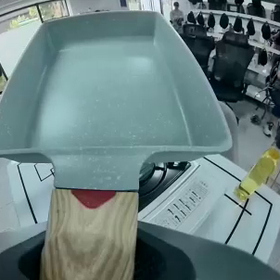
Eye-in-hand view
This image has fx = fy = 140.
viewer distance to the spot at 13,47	101.0 in
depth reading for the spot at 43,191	13.4 in
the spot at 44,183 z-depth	14.2 in
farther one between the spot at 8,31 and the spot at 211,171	the spot at 8,31
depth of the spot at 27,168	15.7 in
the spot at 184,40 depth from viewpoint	67.8 in
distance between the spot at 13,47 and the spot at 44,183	189.0 in
